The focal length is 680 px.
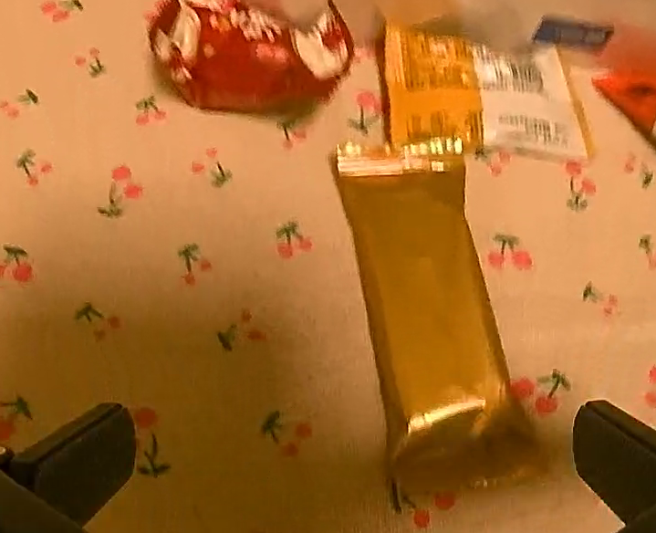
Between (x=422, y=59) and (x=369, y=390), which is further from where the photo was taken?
(x=422, y=59)

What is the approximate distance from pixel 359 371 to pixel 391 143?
75 millimetres

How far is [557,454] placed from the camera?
0.590 feet

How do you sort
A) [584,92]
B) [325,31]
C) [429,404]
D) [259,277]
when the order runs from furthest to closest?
[584,92] > [325,31] > [259,277] > [429,404]

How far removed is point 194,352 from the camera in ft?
0.604

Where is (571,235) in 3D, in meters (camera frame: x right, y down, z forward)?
(0.081, -0.010, 0.215)

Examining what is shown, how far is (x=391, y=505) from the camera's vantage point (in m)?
0.170

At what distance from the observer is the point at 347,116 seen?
22.6cm

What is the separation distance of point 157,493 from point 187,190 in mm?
92

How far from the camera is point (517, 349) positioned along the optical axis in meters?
0.193

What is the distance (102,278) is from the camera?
19.1 centimetres

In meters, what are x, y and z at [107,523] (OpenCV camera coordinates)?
(-0.057, 0.066, 0.159)

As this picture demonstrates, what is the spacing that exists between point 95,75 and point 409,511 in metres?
0.176

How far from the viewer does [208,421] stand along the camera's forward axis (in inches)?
6.92

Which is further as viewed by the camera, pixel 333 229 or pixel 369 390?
pixel 333 229

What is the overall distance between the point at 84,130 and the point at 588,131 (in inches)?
6.99

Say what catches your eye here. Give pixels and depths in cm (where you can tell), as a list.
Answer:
- red wrapped snack [250,63]: 20.1 cm
- long gold bar [433,322]: 18.4 cm
- clear box [536,11]
- orange-and-white packet [477,95]: 22.2 cm

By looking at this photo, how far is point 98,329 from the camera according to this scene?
18.3 centimetres
